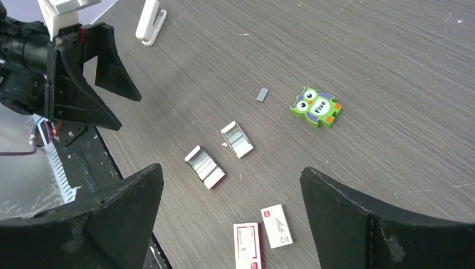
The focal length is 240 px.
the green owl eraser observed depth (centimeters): 38.3
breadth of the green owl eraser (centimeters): 6.7
